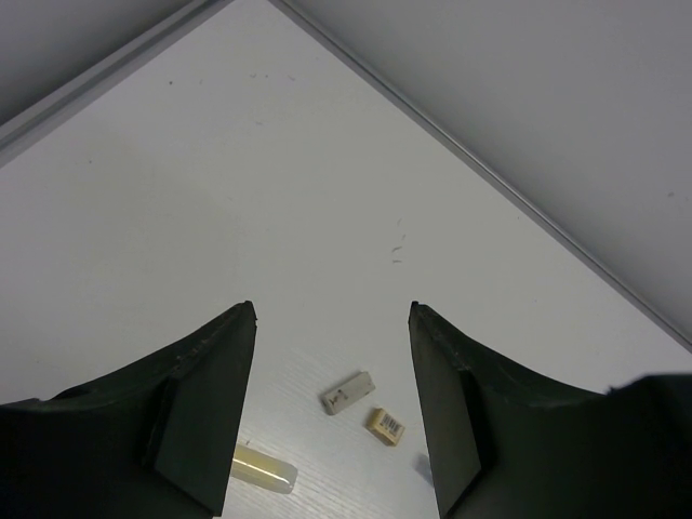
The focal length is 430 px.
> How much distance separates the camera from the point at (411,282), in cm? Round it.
51 centimetres
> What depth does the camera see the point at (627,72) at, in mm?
531 millimetres
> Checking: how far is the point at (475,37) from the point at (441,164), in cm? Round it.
17 centimetres
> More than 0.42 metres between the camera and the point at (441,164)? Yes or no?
Yes
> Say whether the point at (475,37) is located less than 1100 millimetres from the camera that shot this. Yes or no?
Yes
